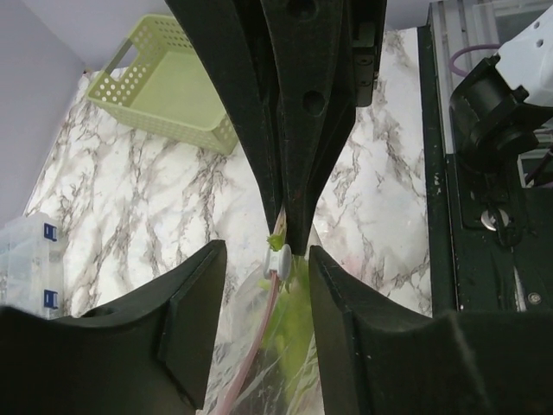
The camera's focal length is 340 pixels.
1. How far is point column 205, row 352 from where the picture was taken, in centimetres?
10.8 centimetres
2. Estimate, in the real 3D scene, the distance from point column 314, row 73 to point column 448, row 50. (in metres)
0.547 metres
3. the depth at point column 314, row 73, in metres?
0.107 metres
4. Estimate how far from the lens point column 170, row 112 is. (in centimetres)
63.6 centimetres
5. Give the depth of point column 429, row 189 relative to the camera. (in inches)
18.1 inches
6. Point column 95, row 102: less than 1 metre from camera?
yes
